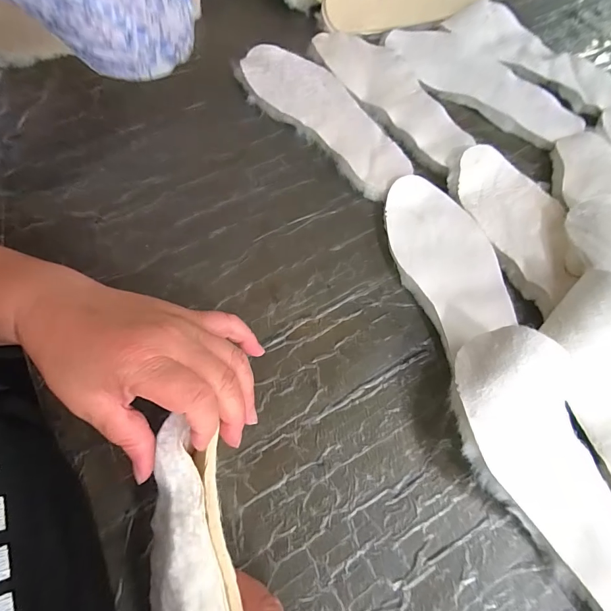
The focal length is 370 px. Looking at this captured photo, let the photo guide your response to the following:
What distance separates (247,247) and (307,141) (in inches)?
6.45

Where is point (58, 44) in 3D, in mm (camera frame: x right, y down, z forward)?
(-320, -338, 485)

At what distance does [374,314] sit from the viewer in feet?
1.173

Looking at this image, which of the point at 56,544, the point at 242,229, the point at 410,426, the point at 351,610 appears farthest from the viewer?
the point at 242,229

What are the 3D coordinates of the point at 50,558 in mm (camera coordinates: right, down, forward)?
(-132, 131, 193)

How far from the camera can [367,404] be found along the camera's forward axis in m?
0.320

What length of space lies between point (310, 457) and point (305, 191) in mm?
275

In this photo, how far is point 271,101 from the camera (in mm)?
454

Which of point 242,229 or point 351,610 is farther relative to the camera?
point 242,229

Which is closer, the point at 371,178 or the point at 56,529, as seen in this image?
the point at 56,529

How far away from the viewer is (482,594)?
0.263 m

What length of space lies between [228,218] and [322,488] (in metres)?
0.275

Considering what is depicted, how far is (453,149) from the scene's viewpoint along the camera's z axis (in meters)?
0.428

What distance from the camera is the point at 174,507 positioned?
0.684 feet

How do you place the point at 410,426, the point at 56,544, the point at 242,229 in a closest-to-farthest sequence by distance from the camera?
1. the point at 56,544
2. the point at 410,426
3. the point at 242,229

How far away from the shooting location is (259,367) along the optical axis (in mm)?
330

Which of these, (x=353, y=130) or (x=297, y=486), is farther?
(x=353, y=130)

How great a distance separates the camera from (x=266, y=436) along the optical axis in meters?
0.305

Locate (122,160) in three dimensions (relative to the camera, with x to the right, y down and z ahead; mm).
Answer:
(-209, -166, 429)

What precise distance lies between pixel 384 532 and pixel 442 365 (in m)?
0.144

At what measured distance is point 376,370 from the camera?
0.333 meters

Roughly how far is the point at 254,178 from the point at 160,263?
0.142m

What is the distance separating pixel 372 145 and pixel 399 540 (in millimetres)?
383
